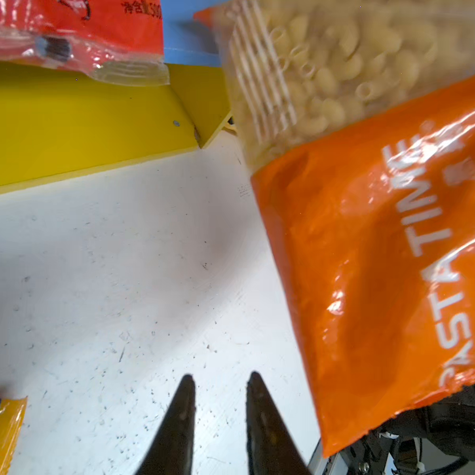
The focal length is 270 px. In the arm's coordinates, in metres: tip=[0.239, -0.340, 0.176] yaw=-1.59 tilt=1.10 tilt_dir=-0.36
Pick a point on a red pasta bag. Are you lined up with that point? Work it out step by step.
Red pasta bag: at (101, 38)
Going straight down, the gripper lands at: (103, 395)
Gap right in the picture: about -0.068 m
Gap up in the picture: about 0.132 m
Picture right, in the arm's axes = (cos(yaw), sin(yaw)) = (cos(-1.59), sin(-1.59)) = (-0.019, -1.000)
Picture up, in the arm's axes = (-sin(yaw), cos(yaw)) = (1.000, -0.019)
Move = gap right * picture right + gap up * picture up = -0.068 * (-0.019, -1.000) + 0.132 * (1.000, -0.019) = (0.133, 0.065) m
New position = tip + move = (0.239, -0.340) + (0.133, 0.065) = (0.372, -0.275) m
Distance to move = sqrt(0.133^2 + 0.065^2) = 0.148 m
Lined up (within 0.02 m)? 0.148 >= 0.02, so no
